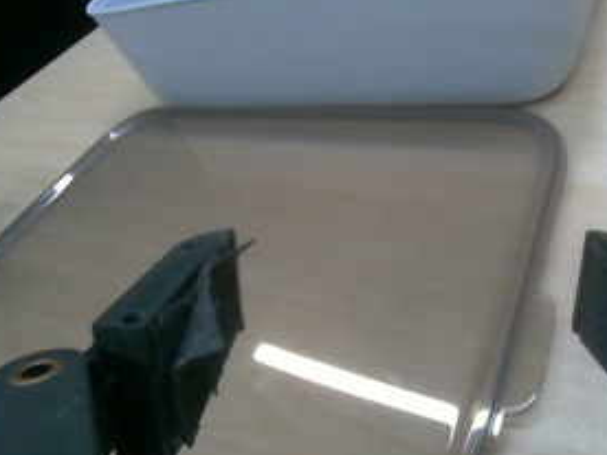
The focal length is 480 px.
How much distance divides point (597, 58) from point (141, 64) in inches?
10.58

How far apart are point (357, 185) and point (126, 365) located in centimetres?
18.0

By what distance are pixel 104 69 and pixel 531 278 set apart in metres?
0.447

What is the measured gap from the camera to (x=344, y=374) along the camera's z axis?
17.4cm

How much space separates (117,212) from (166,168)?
0.040m

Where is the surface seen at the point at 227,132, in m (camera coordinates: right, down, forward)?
(-0.047, -0.061, 0.316)

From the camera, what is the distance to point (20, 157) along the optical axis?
412 mm

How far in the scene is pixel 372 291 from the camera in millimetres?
192

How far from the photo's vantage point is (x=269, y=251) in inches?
9.09

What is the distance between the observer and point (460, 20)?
20.3 centimetres

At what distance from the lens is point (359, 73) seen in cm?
25.2

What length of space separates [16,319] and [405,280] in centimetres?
20.9

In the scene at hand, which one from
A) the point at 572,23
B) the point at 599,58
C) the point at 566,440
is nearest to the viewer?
the point at 566,440

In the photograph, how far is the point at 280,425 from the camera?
0.172 m

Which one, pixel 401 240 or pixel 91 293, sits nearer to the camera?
pixel 401 240

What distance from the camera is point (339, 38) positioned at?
238 mm

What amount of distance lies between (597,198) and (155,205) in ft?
0.765

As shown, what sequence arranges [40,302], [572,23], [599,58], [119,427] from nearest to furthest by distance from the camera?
[119,427] < [572,23] < [599,58] < [40,302]

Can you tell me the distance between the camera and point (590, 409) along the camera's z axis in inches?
5.23

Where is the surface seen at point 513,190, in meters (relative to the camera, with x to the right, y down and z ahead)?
(0.091, -0.016, 0.197)

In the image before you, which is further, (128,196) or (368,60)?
(128,196)

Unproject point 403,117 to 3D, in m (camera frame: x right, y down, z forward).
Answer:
(0.056, -0.061, 0.258)

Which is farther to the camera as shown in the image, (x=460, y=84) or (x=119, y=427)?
(x=460, y=84)
